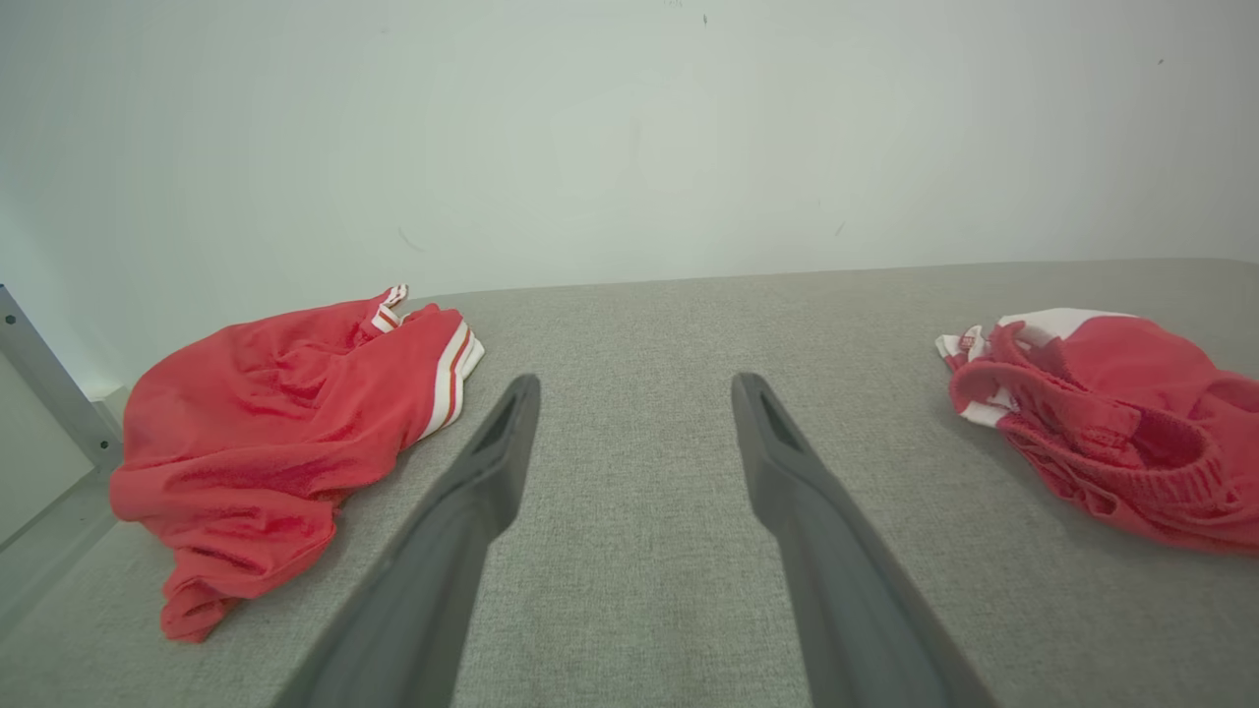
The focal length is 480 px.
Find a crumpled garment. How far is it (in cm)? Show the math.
Location: (285, 414)
Edges: (144, 526), (458, 312)
Size in pixels = sqrt((458 - 144)^2 + (526 - 312)^2) = 380 px
Real size: about 22.4 cm
Depth = focal length * real size / size in pixels = 480 * 22.4 / 380 = 28.3 cm
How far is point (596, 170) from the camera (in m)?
0.614
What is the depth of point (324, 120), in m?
0.583
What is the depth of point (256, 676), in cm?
19.3
